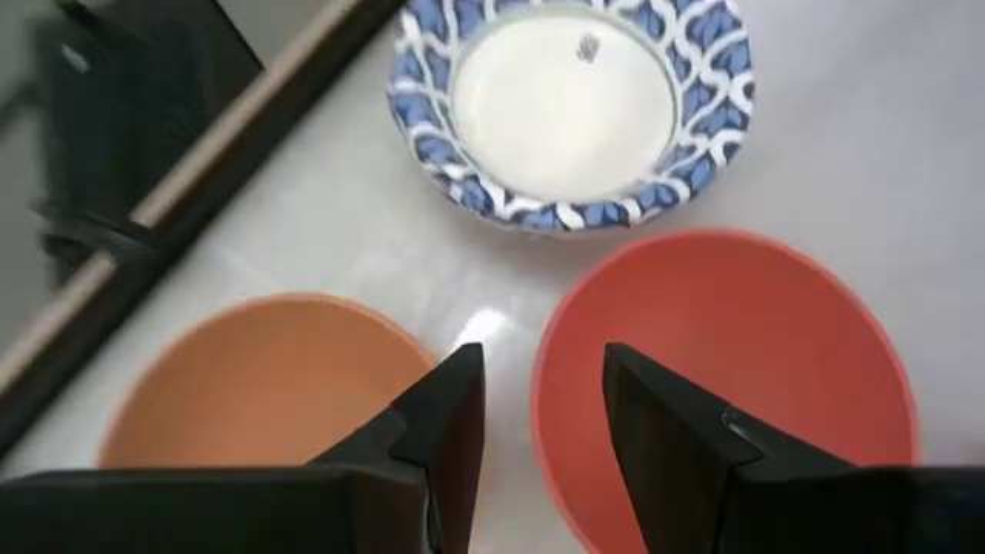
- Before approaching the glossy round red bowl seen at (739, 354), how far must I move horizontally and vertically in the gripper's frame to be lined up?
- right by 109 millimeters; down by 63 millimeters
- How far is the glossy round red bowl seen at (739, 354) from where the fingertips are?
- 175 millimeters
